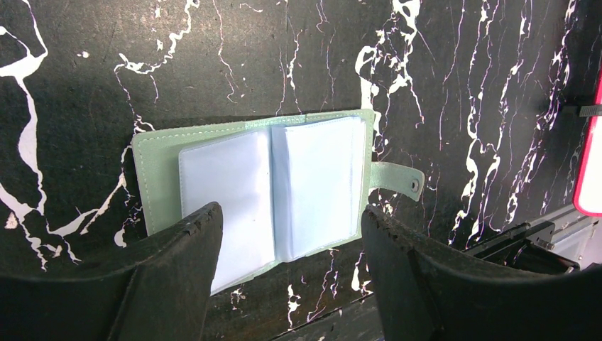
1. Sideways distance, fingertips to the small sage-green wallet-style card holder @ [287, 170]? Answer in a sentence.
I need to move sideways to line up with the small sage-green wallet-style card holder @ [287, 170], and the move is 0.3 centimeters to the left.
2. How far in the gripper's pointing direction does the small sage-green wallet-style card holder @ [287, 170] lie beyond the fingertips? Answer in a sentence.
The fingertips would draw level with the small sage-green wallet-style card holder @ [287, 170] after a forward move of 4.2 centimeters.
